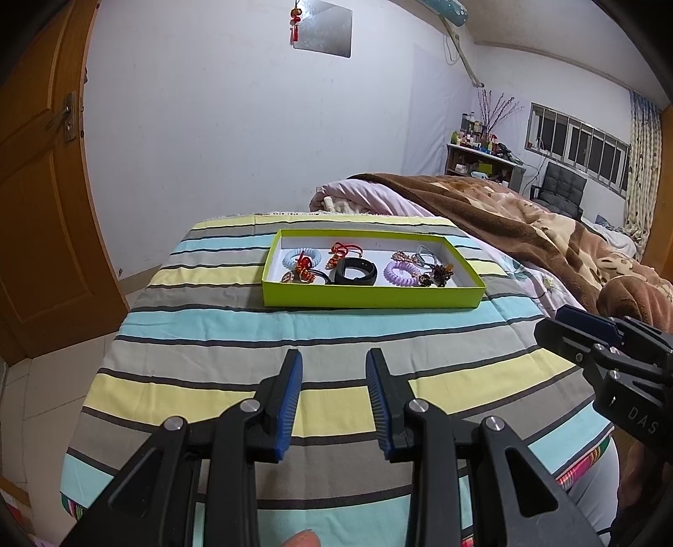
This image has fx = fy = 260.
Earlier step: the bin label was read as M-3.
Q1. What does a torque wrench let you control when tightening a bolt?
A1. It lets you control how much turning force is applied to the bolt.

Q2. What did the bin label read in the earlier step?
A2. The bin label read M-3.

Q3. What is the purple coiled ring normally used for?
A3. Tying back hair

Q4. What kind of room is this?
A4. A bedroom

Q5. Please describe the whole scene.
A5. A shallow green-edged box holding coiled hair ties and other small accessories sits on a striped cloth, with two dark gripper jaws in front of it. Behind it are a bed with a brown blanket, a cluttered desk, a black chair and a window with a patterned curtain. A wooden door stands on the left beside a plain white wall.

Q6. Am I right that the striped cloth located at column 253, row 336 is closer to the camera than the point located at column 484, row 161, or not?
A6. Yes

